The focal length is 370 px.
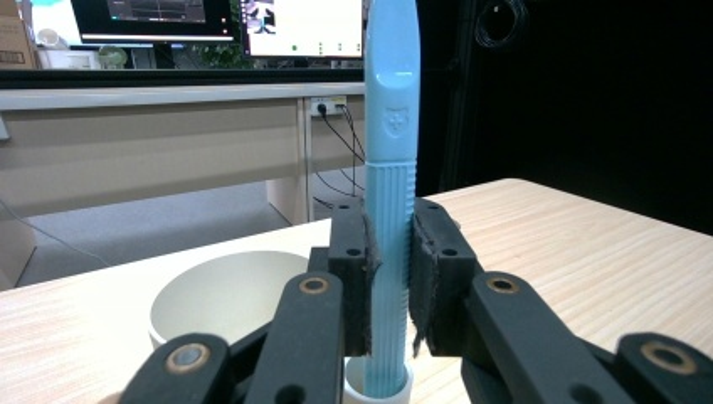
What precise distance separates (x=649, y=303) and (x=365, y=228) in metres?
0.33

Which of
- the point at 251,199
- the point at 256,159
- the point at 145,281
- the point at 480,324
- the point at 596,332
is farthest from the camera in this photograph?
the point at 251,199

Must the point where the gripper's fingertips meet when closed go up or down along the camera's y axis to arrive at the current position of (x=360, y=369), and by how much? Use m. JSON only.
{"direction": "down", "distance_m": 0.034}

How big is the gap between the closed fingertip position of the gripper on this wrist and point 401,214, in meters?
0.02

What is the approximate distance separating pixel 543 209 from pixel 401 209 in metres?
0.47

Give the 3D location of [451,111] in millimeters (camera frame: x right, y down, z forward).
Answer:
(361, -332, 1360)

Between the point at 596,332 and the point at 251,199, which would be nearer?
the point at 596,332

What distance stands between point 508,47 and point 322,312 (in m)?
1.29

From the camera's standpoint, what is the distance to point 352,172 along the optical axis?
72.31 inches

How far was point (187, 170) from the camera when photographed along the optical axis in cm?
147.5

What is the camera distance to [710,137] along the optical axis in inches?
33.91

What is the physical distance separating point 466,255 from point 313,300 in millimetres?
32

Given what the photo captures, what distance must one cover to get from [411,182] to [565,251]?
1.196ft

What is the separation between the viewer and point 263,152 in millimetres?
1582

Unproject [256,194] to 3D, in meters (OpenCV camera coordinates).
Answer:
(-0.649, -0.042, 2.405)

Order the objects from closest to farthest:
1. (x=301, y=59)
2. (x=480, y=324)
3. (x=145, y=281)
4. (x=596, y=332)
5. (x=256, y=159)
(x=480, y=324) < (x=596, y=332) < (x=145, y=281) < (x=256, y=159) < (x=301, y=59)

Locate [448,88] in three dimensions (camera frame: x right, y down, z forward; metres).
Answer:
(0.343, -0.413, 1.336)

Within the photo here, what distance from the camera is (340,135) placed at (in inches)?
66.24

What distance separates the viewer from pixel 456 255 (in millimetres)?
74

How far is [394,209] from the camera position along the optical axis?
8.9cm

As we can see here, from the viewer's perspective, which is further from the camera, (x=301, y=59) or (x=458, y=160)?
(x=301, y=59)

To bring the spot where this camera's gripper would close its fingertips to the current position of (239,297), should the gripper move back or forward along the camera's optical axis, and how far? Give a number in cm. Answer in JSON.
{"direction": "forward", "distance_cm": 7.3}

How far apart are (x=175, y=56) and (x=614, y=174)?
1898 mm

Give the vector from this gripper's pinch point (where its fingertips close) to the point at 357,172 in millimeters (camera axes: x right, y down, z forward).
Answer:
(2, -149, 1728)

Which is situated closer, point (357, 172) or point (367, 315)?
point (367, 315)

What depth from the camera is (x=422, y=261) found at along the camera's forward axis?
0.268 feet

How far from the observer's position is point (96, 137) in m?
1.29
